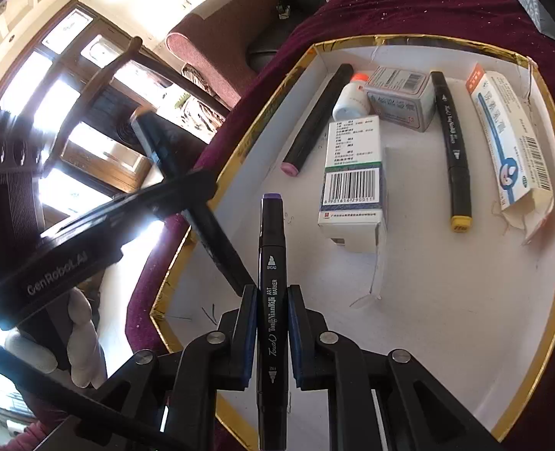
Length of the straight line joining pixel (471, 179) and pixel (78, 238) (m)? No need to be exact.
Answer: 0.20 metres
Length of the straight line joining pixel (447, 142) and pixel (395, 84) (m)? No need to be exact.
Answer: 0.05 metres
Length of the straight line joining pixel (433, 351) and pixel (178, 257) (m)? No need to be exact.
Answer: 0.18 metres
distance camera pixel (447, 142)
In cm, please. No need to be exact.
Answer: 11 centimetres
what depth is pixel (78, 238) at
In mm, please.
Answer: 66 millimetres
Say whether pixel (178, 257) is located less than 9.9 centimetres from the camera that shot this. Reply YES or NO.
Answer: NO
